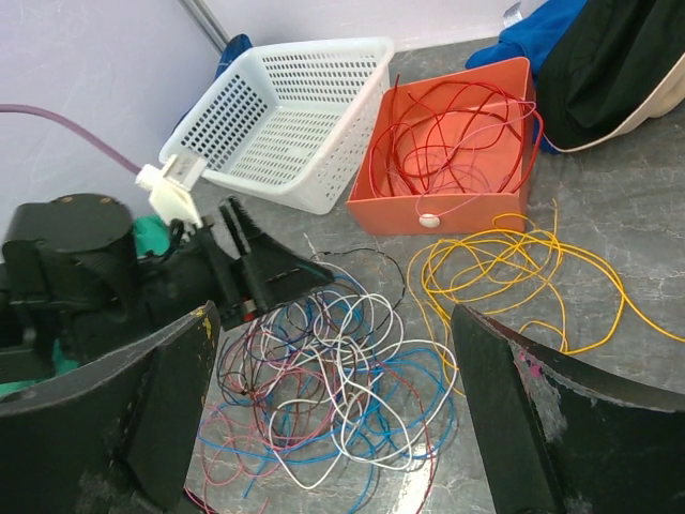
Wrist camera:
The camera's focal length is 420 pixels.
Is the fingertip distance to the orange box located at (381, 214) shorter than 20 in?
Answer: Yes
